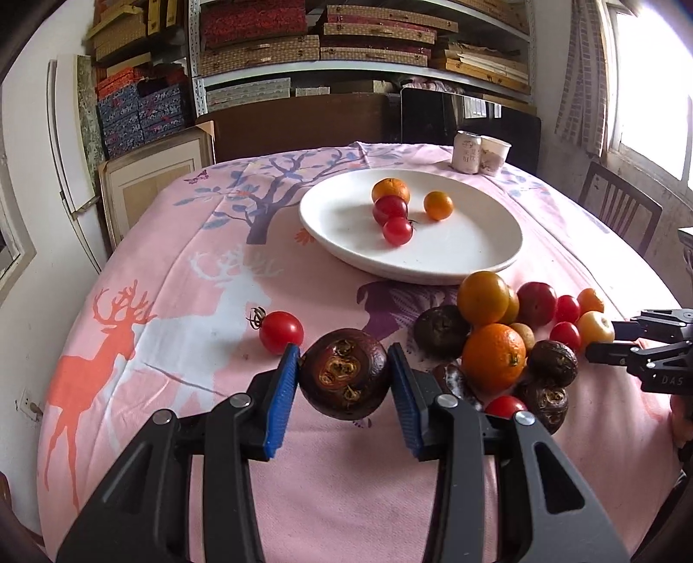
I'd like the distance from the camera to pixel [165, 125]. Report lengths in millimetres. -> ~910 millimetres.
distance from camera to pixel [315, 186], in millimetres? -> ~319 millimetres.
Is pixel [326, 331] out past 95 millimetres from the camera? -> Yes.
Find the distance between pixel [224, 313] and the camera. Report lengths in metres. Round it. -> ~0.21 metres.
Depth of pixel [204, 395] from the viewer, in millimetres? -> ~150 millimetres.
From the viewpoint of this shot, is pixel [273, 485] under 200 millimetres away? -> Yes.
